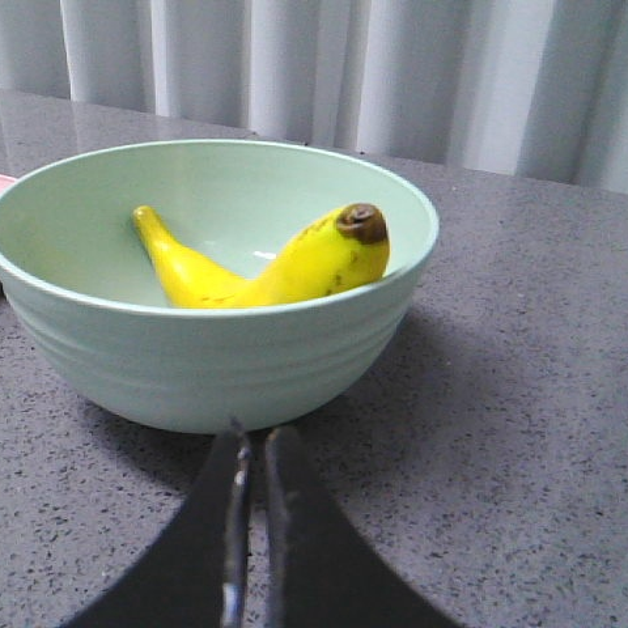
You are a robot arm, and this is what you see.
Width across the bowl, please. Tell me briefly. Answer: The width across the bowl works out to 152 millimetres.
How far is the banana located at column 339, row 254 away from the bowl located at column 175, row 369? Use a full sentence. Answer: The distance separating the banana located at column 339, row 254 and the bowl located at column 175, row 369 is roughly 71 millimetres.
